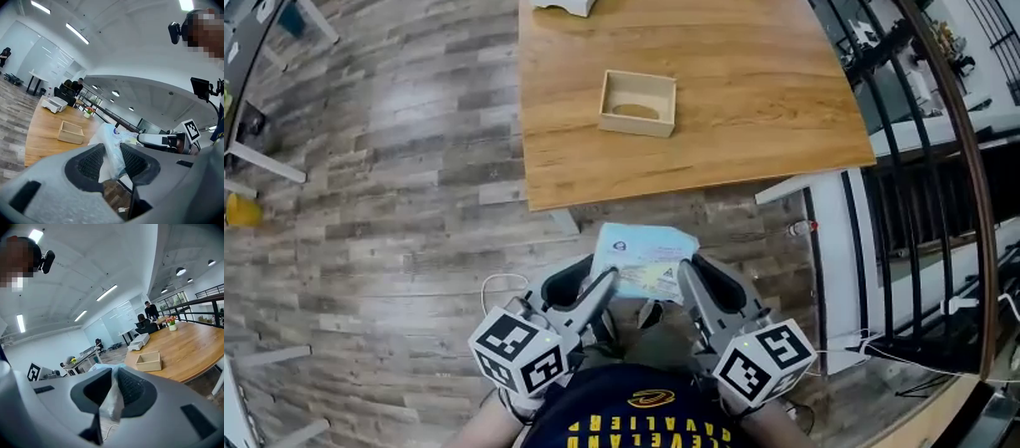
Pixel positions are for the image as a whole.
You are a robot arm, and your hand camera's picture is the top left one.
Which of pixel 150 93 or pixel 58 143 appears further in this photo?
pixel 150 93

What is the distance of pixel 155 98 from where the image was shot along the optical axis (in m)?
3.984

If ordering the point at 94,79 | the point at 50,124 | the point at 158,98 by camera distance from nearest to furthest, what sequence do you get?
the point at 50,124 → the point at 158,98 → the point at 94,79

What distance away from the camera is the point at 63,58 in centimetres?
222.8

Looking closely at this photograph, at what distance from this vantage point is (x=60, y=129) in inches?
13.30

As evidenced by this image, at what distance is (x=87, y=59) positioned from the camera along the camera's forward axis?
2.972 m

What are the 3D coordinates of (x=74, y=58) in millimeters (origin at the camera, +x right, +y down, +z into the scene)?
(-1907, -2728, 2549)

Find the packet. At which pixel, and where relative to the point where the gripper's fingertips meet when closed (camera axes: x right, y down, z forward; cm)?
(112, 151), offset (-0.6, 1.1, -1.3)

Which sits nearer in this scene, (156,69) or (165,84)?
(165,84)

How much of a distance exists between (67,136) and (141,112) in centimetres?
633.9

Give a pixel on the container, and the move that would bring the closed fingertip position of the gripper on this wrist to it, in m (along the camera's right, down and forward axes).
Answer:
[70, 132], offset (-0.250, 0.071, 0.232)

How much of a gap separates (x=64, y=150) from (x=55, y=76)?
377.1 cm

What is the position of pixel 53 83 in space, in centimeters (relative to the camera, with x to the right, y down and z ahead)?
(-287.2, -138.1, 242.8)

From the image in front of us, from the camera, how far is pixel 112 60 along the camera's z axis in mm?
2424

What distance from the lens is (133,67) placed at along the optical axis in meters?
1.681

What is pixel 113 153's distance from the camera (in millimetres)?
96

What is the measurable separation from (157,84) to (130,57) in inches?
57.00

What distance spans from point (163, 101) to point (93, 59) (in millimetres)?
5076

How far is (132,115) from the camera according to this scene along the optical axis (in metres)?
6.666
